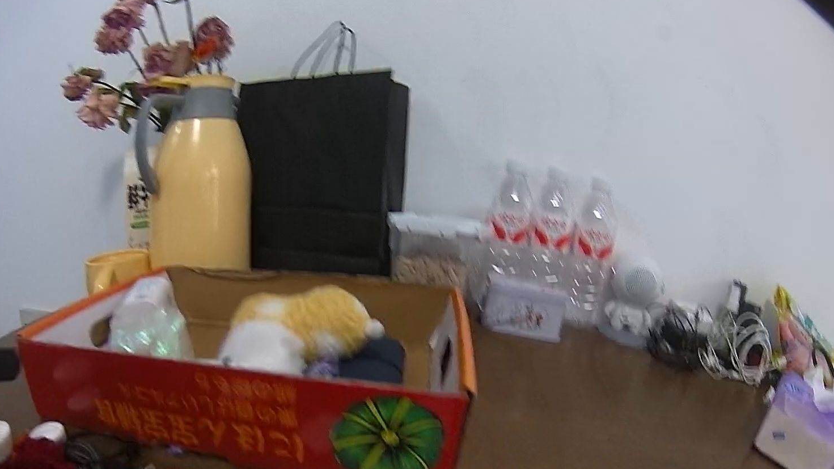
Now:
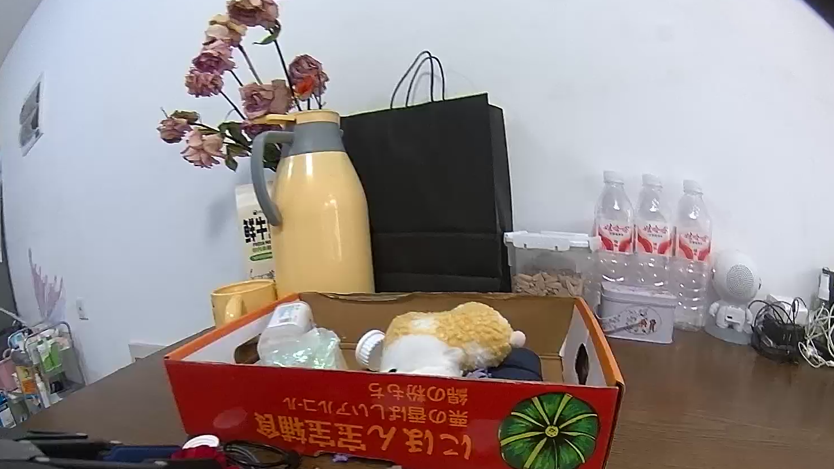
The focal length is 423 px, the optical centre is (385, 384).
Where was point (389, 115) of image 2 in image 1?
[291, 86]
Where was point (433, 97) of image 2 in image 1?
[338, 70]
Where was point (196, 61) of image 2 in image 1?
[106, 17]
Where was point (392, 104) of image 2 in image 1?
[295, 74]
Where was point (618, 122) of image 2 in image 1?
[532, 113]
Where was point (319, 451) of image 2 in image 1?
[155, 441]
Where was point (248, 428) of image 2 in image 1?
[91, 413]
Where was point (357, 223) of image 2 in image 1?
[236, 195]
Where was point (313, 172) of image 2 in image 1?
[199, 139]
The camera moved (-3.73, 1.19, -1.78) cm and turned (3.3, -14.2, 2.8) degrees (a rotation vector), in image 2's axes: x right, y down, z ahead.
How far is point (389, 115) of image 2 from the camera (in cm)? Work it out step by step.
In image 1: (291, 86)
Lens distortion: too large to triangulate
Depth ≈ 54.3 cm
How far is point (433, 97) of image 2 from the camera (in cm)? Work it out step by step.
In image 1: (338, 70)
Lens distortion: too large to triangulate
Depth ≈ 58.5 cm
